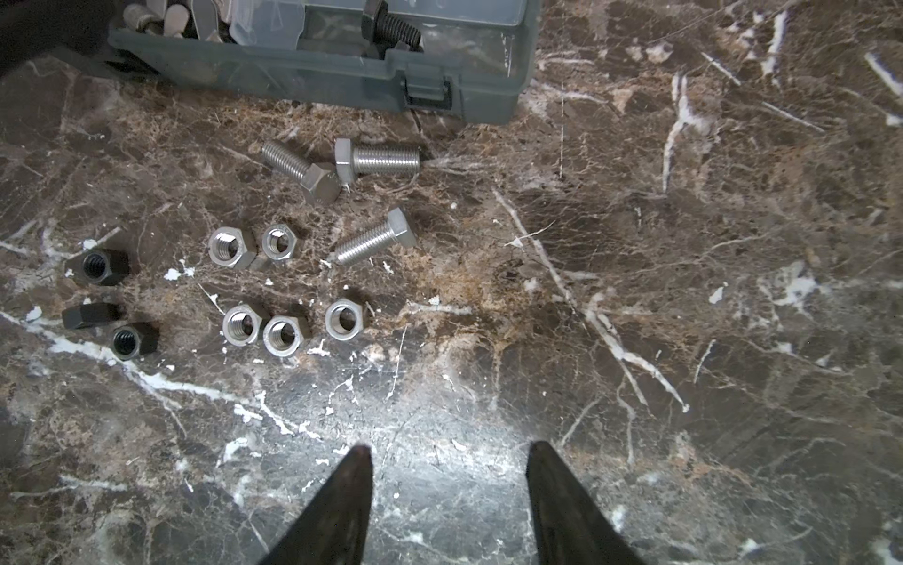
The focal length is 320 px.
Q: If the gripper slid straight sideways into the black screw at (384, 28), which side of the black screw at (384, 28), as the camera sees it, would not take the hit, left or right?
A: left
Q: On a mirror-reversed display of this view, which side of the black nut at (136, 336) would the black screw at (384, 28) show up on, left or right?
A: left
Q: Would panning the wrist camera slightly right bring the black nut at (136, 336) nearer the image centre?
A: no
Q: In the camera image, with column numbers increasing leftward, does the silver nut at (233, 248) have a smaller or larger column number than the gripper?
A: larger
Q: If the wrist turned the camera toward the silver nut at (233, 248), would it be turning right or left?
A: left
